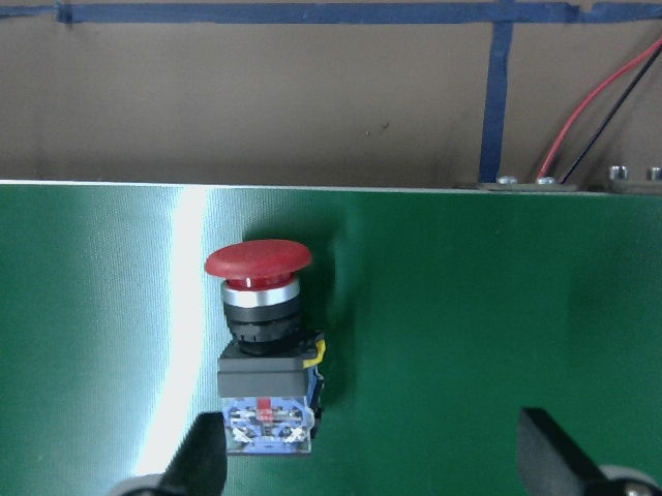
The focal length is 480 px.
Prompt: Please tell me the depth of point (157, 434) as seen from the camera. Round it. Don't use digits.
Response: Twenty-two centimetres.

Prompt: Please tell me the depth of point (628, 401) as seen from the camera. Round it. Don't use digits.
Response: Nineteen centimetres.

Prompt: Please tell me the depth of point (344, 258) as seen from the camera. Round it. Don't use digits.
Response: Twenty centimetres.

